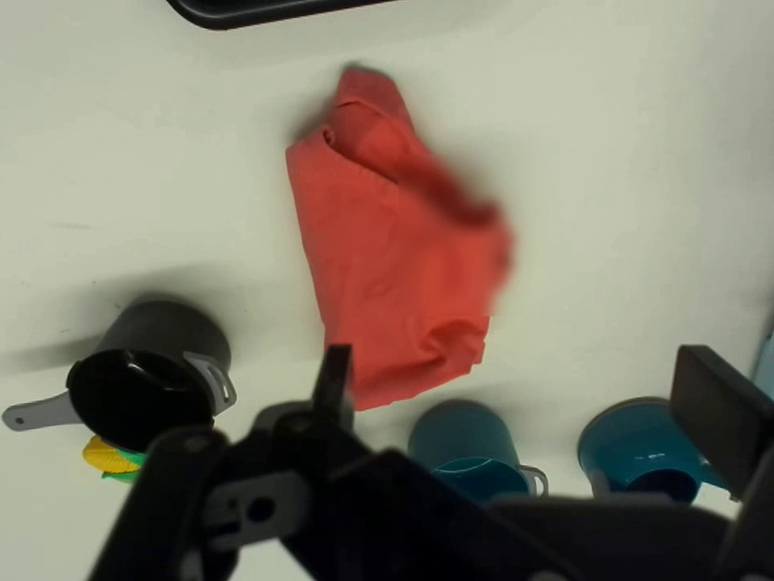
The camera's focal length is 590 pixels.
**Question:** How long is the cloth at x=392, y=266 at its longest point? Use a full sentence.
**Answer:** The real-world length of the cloth at x=392, y=266 comes to approximately 24.4 centimeters.

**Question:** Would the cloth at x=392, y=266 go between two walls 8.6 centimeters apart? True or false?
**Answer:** false

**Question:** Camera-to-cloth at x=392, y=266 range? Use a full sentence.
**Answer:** Relative to the camera, the cloth at x=392, y=266 sits at a depth of 42.8 centimeters.

